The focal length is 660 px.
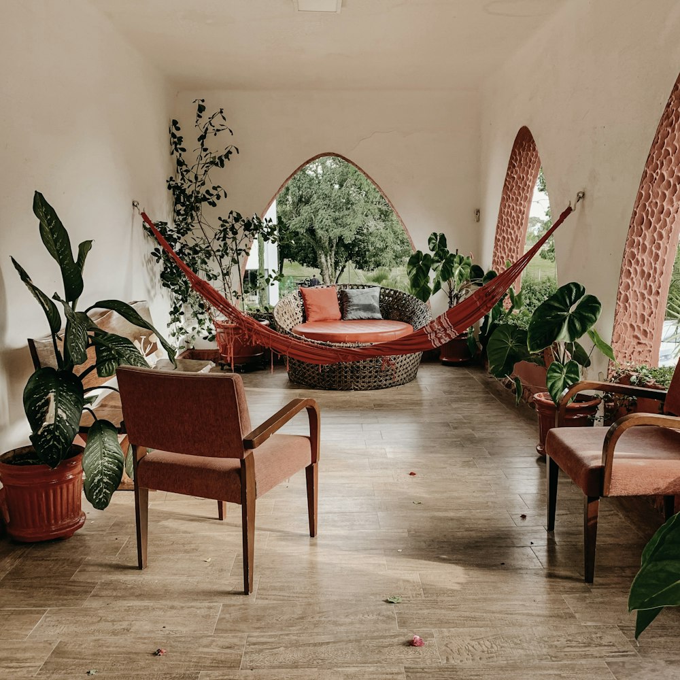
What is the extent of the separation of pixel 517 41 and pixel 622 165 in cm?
168

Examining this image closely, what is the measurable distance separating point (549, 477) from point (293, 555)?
995mm

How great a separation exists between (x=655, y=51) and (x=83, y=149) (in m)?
2.77

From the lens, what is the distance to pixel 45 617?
1.95 metres

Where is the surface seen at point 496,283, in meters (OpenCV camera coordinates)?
(0.88, -0.32, 3.71)

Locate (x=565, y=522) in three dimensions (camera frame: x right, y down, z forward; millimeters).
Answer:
(879, 712, 2572)

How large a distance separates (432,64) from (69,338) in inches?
144

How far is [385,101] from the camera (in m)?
5.72

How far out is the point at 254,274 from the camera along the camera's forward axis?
724 cm

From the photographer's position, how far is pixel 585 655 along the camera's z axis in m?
1.75

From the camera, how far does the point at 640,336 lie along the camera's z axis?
312 cm

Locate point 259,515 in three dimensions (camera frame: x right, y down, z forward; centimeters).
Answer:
(-33, 71, 268)

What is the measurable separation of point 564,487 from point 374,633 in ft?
4.64

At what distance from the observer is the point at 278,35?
408 cm

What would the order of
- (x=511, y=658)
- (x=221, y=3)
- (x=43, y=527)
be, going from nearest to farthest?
(x=511, y=658)
(x=43, y=527)
(x=221, y=3)

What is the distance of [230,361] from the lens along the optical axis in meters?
5.25

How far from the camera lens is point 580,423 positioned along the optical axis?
318 cm

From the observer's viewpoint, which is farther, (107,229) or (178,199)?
(178,199)

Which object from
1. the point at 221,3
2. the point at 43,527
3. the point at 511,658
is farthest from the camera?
the point at 221,3

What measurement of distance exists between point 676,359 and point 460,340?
2.35 meters

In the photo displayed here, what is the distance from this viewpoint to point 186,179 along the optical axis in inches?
220

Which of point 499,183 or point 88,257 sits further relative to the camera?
point 499,183

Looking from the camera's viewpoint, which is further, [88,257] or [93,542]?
[88,257]
